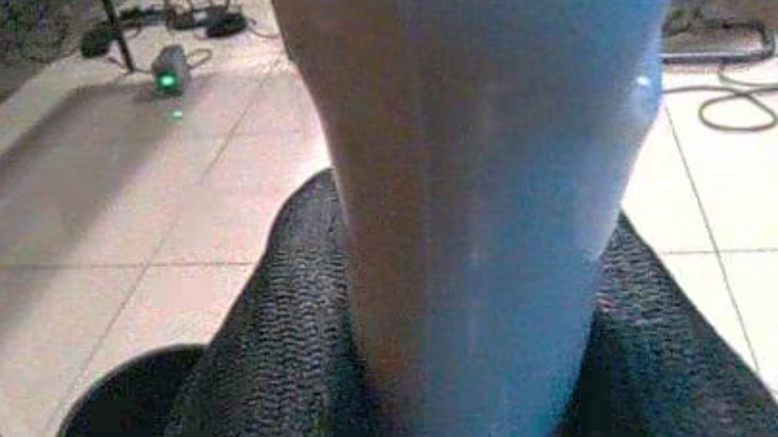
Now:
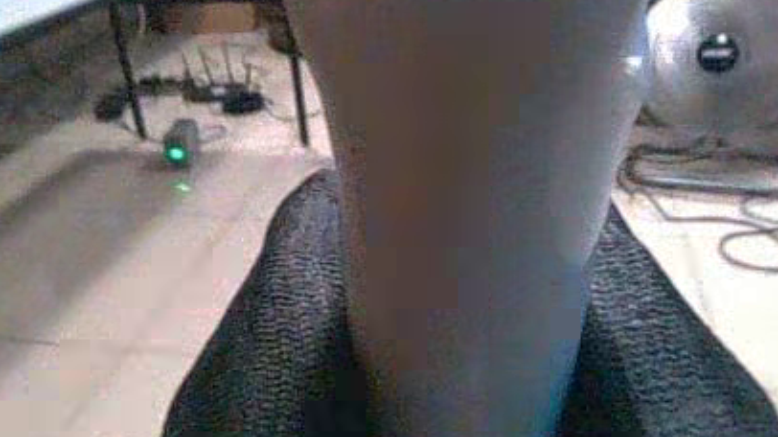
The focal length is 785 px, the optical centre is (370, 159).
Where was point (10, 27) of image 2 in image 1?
out of view
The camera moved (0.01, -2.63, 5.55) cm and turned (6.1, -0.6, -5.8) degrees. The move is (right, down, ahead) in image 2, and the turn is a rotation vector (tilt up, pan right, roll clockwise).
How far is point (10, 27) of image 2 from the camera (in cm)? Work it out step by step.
In image 1: out of view, so can't triangulate
Depth by eye ≈ 102.4 cm
